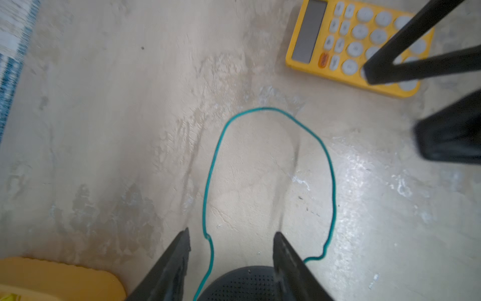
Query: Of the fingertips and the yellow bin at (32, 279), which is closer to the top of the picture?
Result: the fingertips
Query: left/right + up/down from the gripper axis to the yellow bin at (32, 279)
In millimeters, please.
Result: left 212 millimeters; down 115 millimeters
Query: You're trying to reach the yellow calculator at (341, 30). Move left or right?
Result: right
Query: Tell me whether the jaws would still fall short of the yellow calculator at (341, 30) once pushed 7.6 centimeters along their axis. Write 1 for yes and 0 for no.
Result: 1
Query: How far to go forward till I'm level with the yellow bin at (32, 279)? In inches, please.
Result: 1.7 inches
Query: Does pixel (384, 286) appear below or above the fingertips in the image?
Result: below
